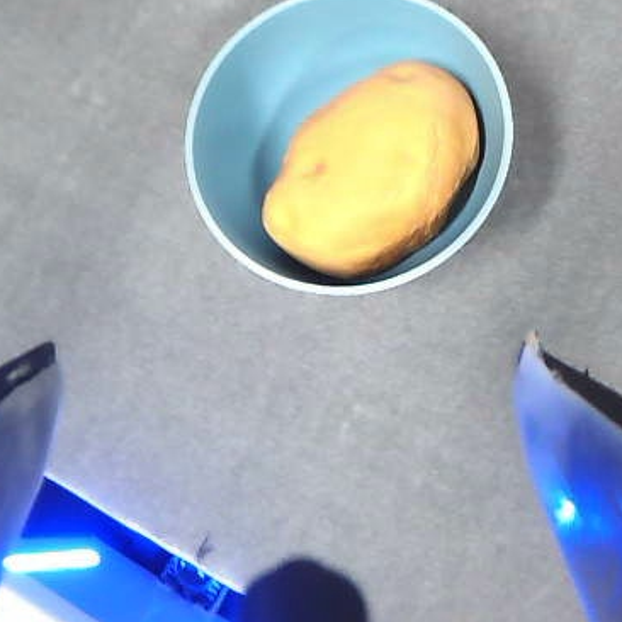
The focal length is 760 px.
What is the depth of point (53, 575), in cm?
10.0
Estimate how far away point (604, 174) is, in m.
0.316
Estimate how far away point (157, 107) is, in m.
0.363
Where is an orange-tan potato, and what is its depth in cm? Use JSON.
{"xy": [376, 170], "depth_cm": 27.5}
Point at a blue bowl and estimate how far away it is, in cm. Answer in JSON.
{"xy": [228, 114], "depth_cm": 31.2}
